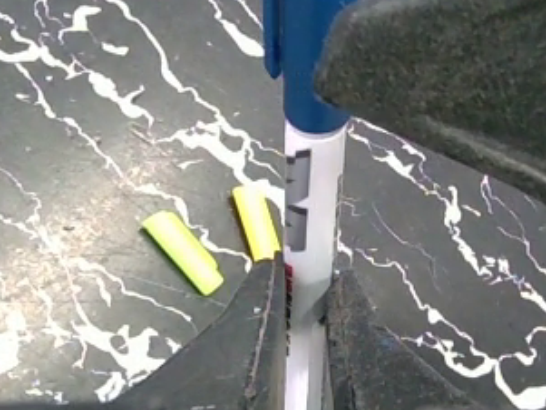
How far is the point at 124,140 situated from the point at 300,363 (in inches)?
7.84

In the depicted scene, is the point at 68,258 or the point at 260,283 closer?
the point at 260,283

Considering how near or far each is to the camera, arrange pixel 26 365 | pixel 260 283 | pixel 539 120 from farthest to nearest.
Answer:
pixel 26 365
pixel 260 283
pixel 539 120

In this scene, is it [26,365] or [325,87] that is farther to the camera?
[26,365]

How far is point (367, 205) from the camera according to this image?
0.356 m

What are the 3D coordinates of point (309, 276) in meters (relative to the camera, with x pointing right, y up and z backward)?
(0.007, -0.013, -0.134)

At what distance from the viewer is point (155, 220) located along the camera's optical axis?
1.015 ft

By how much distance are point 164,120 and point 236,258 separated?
7.2cm

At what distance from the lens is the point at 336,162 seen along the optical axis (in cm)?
11.7

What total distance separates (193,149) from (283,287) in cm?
20.3

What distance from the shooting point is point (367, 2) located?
0.080 m

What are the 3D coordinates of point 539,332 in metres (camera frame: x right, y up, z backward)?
(0.142, -0.068, -0.371)

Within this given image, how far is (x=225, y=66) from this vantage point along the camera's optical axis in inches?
13.76

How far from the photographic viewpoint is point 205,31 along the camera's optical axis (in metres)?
0.351

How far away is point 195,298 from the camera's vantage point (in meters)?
0.315

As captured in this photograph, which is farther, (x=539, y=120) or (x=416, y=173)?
(x=416, y=173)

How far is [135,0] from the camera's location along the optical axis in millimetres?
342

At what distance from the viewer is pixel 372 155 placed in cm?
36.4

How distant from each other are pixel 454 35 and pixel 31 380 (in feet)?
0.831

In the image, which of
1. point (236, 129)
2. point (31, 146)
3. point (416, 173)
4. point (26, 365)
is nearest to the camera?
point (26, 365)

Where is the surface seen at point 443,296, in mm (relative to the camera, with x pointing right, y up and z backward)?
(86, -46, -357)

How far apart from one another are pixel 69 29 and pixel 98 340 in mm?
140
